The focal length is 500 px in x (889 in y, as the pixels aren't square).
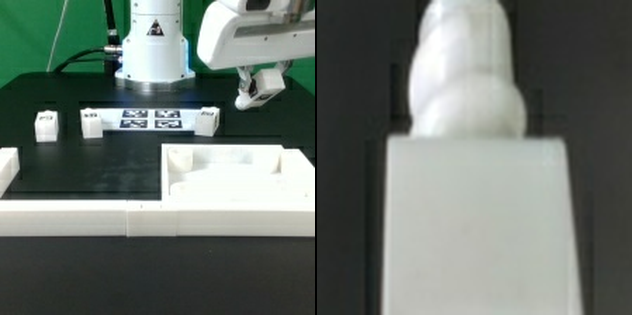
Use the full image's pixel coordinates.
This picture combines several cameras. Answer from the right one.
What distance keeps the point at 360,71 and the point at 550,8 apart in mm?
67

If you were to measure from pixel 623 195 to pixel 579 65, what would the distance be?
0.030 metres

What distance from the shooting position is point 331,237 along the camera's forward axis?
0.171 meters

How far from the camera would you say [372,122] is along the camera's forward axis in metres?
0.171

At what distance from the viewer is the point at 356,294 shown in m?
0.172

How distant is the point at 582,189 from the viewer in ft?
0.586

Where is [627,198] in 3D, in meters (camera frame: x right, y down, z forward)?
(0.053, 0.008, 0.180)

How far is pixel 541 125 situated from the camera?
177 millimetres

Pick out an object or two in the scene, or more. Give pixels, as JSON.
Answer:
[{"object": "leg", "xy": [481, 224]}]

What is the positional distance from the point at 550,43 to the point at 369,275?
0.078 metres

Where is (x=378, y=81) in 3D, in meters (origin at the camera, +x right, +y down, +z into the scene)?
(-0.033, -0.015, 0.171)

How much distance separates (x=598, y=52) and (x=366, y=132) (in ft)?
0.270

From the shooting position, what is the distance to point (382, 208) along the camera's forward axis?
17.2 centimetres

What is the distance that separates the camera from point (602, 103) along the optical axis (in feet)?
0.586

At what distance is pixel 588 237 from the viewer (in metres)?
0.179
